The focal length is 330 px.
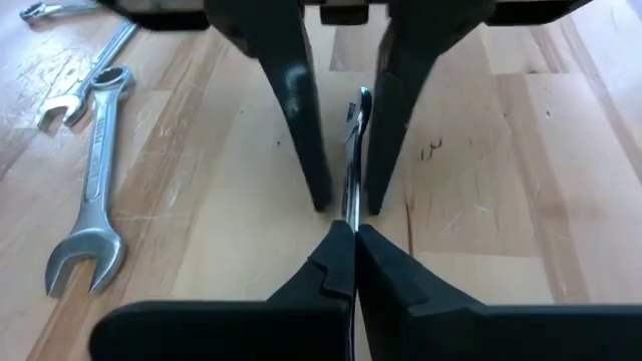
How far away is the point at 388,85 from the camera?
0.106 metres

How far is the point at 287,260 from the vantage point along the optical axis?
0.406 feet

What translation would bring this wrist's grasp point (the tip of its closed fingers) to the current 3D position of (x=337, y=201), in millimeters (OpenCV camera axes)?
(-4, -12, 27)

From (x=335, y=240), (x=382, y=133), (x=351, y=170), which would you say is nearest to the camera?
(x=335, y=240)

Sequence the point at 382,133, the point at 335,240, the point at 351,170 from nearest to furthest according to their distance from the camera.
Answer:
the point at 335,240, the point at 382,133, the point at 351,170

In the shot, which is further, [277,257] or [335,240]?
[277,257]

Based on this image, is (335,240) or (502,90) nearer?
(335,240)

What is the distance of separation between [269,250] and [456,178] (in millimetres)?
83

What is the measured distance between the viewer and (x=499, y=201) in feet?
0.423

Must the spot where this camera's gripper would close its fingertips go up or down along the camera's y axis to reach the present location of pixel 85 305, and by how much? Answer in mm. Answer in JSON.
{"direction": "down", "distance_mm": 27}

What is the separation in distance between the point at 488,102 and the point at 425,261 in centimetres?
9.1

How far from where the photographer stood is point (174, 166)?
6.14 inches

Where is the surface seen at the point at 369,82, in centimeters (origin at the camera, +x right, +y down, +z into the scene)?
(2.5, -5.5, 17.6)

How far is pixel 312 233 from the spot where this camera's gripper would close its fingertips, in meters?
0.024

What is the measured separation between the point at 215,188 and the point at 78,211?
64mm

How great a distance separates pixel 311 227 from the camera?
130 mm

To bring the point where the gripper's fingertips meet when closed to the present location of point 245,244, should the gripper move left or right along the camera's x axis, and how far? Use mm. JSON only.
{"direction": "left", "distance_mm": 41}

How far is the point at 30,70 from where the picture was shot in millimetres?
218

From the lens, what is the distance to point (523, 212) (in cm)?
12.5

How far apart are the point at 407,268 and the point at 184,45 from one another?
0.700ft

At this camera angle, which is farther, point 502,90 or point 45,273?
point 502,90

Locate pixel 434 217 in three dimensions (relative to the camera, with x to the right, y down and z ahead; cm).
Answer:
(4.4, 1.3, 12.8)

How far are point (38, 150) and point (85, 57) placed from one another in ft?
0.278

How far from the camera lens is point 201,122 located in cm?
17.1

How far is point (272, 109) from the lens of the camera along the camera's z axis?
171 millimetres

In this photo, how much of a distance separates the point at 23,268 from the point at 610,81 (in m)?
0.280

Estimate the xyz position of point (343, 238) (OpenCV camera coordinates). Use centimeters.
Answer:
(0.5, 1.5, 9.1)
